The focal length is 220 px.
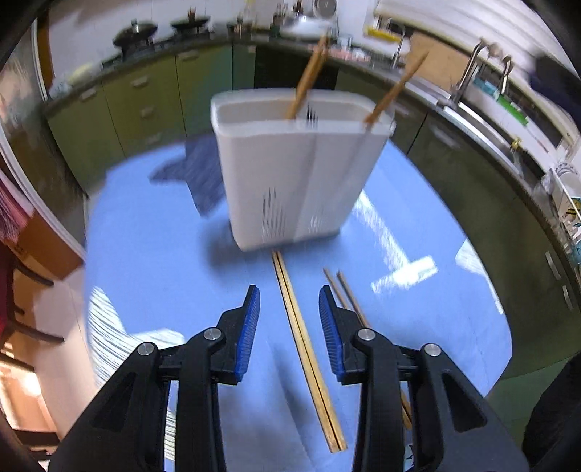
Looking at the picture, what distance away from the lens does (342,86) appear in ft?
2.435

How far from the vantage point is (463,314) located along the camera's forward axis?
23.6 centimetres

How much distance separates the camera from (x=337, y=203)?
0.747 ft

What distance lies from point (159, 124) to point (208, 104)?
0.385 m

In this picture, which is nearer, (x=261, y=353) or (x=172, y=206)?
(x=261, y=353)

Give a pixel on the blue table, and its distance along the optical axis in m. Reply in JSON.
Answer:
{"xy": [163, 254], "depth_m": 0.243}

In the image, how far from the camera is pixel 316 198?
20.8 centimetres

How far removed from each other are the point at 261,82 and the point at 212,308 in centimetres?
131.9

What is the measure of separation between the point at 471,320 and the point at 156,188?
520 millimetres

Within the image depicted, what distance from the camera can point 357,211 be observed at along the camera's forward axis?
314 millimetres

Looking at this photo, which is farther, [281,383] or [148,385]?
[281,383]

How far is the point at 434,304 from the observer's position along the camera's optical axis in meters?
0.243

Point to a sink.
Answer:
(483,119)

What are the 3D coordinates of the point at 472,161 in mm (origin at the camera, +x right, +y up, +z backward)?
(589, 244, -505)

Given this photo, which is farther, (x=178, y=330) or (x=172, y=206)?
(x=172, y=206)

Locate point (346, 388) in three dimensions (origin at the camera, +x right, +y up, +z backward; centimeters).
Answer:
(5.8, -15.3, -18.4)

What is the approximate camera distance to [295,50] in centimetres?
77.0

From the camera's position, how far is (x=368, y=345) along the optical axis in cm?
7.0

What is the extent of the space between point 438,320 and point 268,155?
0.280m

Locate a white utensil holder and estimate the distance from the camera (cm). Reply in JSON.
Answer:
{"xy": [301, 181], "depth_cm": 18.2}
